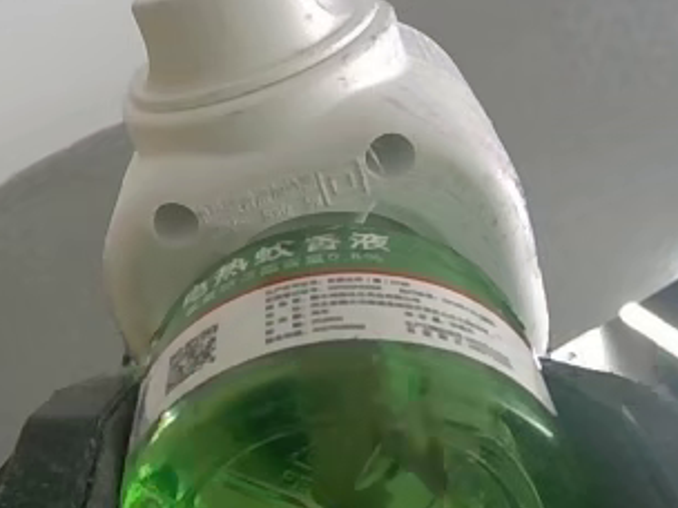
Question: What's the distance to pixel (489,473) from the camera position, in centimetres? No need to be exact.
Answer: Somewhere near 7 centimetres.

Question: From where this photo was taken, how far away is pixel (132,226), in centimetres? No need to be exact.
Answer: Somewhere near 10 centimetres.

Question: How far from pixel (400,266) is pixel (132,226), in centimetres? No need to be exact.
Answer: Somewhere around 3 centimetres.

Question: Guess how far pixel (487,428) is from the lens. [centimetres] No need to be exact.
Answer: I'd estimate 7 centimetres.

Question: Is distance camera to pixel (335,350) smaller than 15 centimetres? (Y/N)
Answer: Y

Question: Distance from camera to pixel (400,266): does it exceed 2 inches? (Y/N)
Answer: Y

